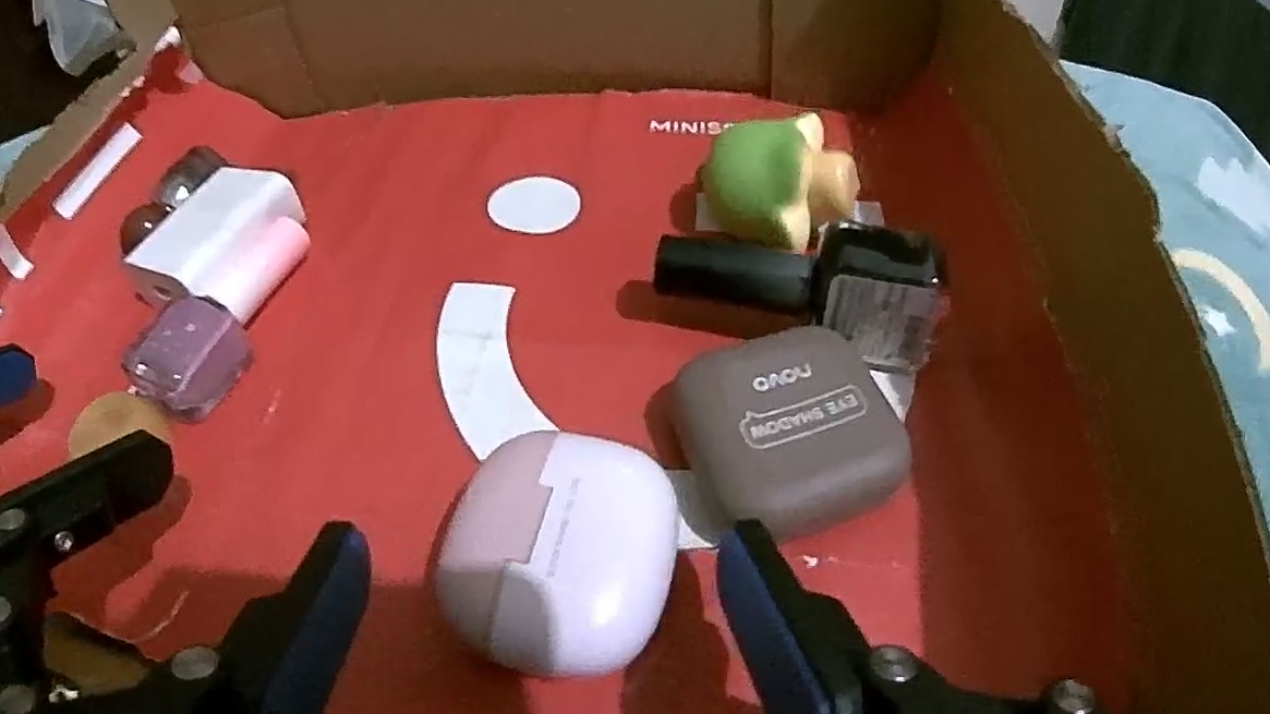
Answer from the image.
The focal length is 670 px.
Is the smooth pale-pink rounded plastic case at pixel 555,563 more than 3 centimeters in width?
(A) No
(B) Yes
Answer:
B
